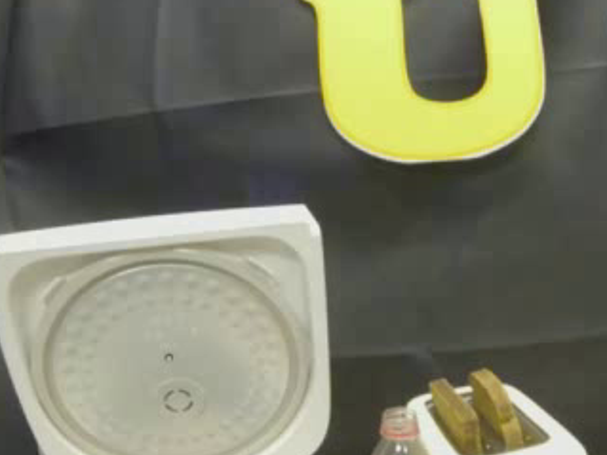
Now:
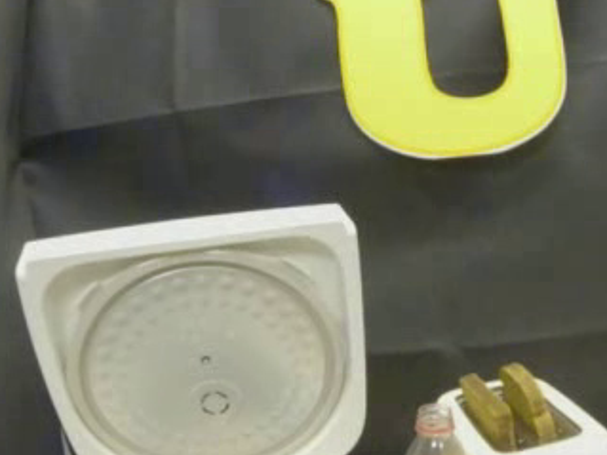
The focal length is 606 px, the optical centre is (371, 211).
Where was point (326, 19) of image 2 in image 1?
[306, 22]
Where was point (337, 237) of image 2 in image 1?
[301, 238]
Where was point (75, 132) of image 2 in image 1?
[55, 129]
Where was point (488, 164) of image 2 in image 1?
[464, 169]
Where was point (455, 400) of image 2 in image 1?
[423, 405]
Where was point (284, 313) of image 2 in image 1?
[248, 312]
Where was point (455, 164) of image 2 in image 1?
[431, 168]
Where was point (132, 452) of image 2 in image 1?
[96, 448]
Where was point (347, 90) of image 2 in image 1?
[325, 92]
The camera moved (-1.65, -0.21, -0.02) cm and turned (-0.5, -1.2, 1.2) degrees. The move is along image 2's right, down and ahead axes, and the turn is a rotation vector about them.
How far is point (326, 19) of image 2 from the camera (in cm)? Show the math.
In image 1: (306, 22)
Lens distortion: too large to triangulate
Depth by eye ≈ 83.7 cm
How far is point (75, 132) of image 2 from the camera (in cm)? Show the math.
In image 1: (55, 129)
Lens distortion: too large to triangulate
Depth by eye ≈ 89.3 cm
